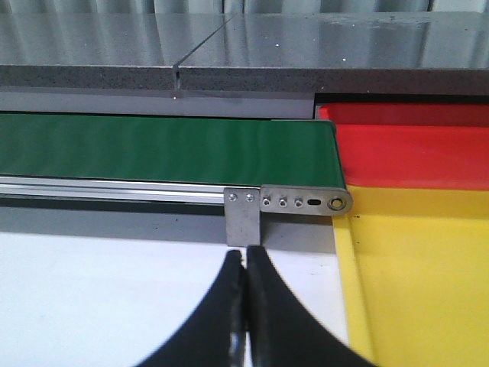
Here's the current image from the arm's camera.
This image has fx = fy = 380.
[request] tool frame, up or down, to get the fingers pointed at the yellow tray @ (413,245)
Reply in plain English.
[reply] Move down.
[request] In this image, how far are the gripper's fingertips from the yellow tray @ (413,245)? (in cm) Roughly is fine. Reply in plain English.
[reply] Something like 30 cm.
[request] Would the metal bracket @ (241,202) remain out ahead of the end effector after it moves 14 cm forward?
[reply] yes
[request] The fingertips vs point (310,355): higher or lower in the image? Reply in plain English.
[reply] In the image, the fingertips appear higher than point (310,355).
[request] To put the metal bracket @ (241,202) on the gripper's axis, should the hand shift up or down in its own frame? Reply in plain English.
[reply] The gripper should go down.
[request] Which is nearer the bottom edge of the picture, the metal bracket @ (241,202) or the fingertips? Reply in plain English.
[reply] The fingertips are nearer the bottom of the picture than the metal bracket @ (241,202).
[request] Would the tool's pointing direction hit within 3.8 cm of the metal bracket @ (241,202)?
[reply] no
